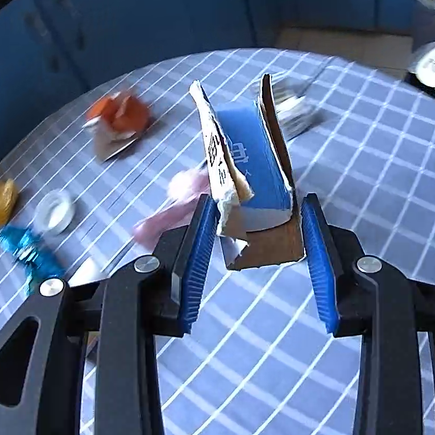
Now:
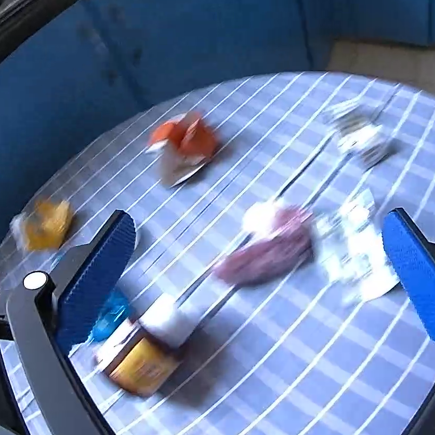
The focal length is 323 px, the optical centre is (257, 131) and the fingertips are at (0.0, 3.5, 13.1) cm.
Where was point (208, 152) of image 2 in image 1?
[140, 127]
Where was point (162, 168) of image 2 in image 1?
[96, 143]
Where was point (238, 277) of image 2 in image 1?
[157, 241]
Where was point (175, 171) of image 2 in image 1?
[108, 146]
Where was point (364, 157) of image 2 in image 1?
[286, 126]
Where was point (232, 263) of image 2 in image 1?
[152, 227]
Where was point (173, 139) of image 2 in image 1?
[106, 115]
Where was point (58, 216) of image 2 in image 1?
[5, 194]
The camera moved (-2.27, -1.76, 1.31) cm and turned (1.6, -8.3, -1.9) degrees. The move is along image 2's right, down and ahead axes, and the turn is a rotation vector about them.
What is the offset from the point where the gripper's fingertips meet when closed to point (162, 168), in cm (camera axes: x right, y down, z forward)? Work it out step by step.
Match in image 1: (96, 143)
Lens distortion: large, but it mostly cancels out here
Corrected for the turn = (96, 143) rotated by (-1.6, 8.3, 1.9) degrees = (150, 147)
Shift in y = 147 - 168 = -21 px
Pixels from centre = 147 - 131 = 16 px
Depth = (focal length * move down - pixels from centre * move ahead) / shift = (323 * (-1.76) - 16 * 1.31) / (-21) = (-568.48 - 20.96) / (-21) = -589.44 / (-21) = 28.1 cm
Right of the camera ≈ -8.5 cm
Down from the camera ≈ 3.3 cm
From the fingertips = (right, down, depth) - fingertips = (-8.5, 3.3, 28.1) - (0.0, 3.5, 13.1) = (-8.5, -0.2, 15.0) cm
Is that point where the fingertips would close? no
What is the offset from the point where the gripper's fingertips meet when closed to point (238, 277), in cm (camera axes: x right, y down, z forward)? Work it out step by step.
Match in image 1: (157, 241)
Lens distortion: too large to triangulate
Depth by eye ≈ 19.3 cm
Right of the camera ≈ -1.2 cm
Down from the camera ≈ 9.4 cm
From the fingertips = (right, down, depth) - fingertips = (-1.2, 9.4, 19.3) - (0.0, 3.5, 13.1) = (-1.2, 5.9, 6.2) cm
Is that point where the fingertips would close? no
